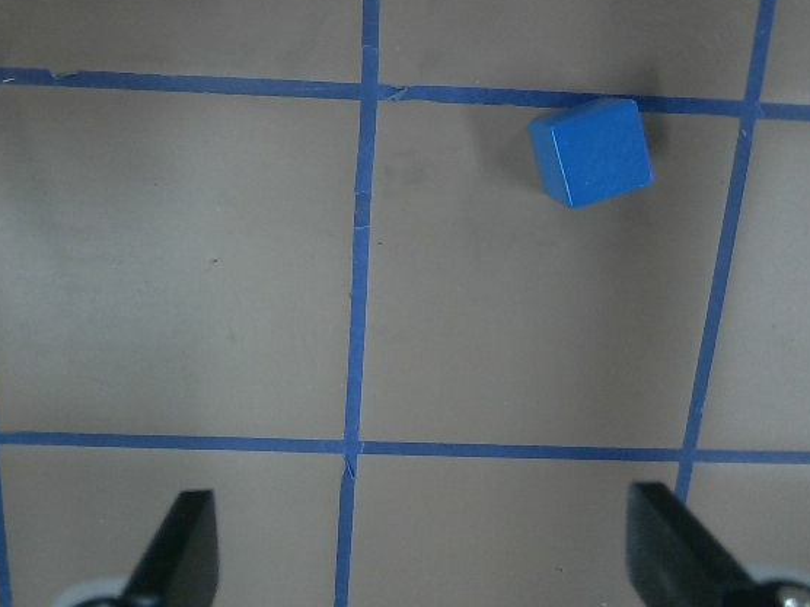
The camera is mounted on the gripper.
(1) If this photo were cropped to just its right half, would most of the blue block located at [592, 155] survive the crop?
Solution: yes
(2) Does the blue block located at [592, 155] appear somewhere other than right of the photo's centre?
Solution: no
